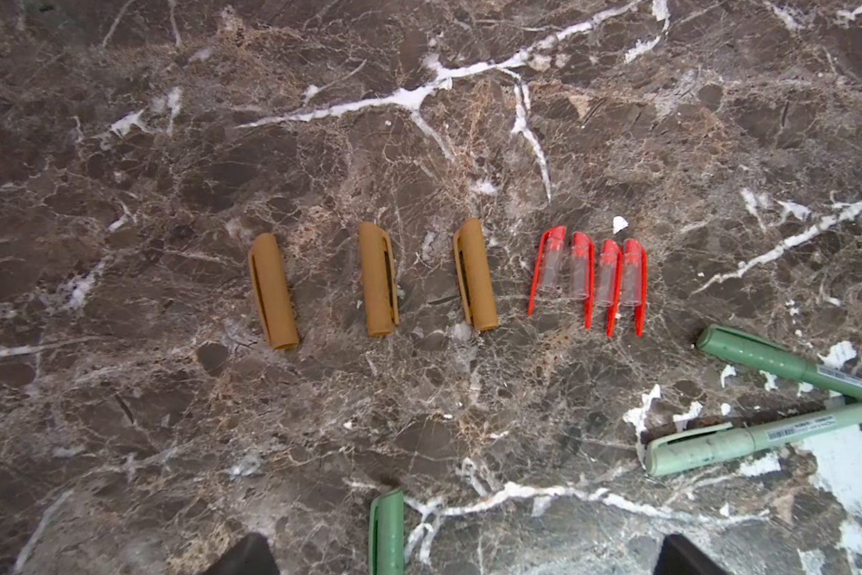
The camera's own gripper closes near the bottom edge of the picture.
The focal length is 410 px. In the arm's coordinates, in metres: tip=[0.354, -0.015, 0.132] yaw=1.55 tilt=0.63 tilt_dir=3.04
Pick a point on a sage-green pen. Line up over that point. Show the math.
Sage-green pen: at (706, 445)
Going straight down, the gripper lands at: (442, 468)
Offset right in the image ≈ 0.141 m
Offset up in the image ≈ 0.011 m
Image right, in the arm's axes = (cos(yaw), sin(yaw)) = (cos(1.55), sin(1.55)) = (0.021, 1.000)
Image up, in the arm's axes = (-sin(yaw), cos(yaw)) = (-1.000, 0.021)
Move = offset right * image right + offset up * image up = 0.141 * (0.021, 1.000) + 0.011 * (-1.000, 0.021) = (-0.008, 0.141) m
Target = tip + move = (0.354, -0.015) + (-0.008, 0.141) = (0.346, 0.126) m
Distance to move = sqrt((-0.008)^2 + 0.141^2) = 0.141 m
Lined up already (within 0.02 m)? 0.141 >= 0.02, so no
